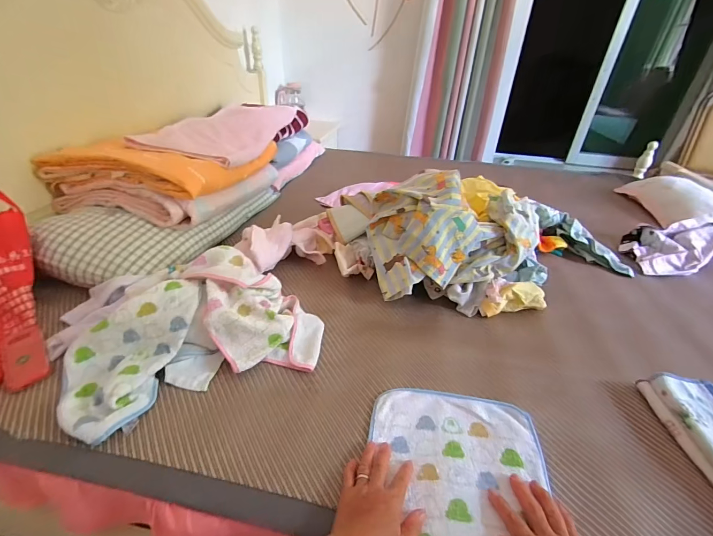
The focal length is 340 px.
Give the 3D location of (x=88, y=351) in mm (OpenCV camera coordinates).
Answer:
(-466, 145, 582)

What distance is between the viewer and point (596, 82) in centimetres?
209.0

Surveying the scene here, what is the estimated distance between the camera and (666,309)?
0.81 metres

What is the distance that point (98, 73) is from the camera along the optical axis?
0.95 metres

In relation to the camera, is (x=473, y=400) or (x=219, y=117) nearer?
(x=473, y=400)

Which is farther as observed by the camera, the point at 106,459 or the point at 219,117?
the point at 219,117

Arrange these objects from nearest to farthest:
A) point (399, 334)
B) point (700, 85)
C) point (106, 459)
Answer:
point (106, 459)
point (399, 334)
point (700, 85)

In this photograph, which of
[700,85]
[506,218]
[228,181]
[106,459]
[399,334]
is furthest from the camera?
[700,85]

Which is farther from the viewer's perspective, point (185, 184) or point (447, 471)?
point (185, 184)

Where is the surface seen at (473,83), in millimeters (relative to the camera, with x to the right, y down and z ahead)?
(660, -1033, 1886)

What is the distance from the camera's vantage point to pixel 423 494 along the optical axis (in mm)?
452

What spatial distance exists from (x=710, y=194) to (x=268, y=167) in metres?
1.52

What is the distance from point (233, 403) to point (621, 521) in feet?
2.06

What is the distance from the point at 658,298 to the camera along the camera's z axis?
2.734 feet

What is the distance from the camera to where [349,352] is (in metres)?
0.66

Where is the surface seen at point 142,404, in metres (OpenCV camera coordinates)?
(-0.344, 0.219, 0.538)

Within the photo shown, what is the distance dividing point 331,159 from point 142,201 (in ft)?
3.16

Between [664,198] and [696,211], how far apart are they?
11.9 cm

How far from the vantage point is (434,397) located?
575mm

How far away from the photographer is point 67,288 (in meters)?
0.79

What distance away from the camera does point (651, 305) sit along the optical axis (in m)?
0.81

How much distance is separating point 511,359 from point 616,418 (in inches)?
7.25

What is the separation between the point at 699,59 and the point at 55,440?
3027 millimetres
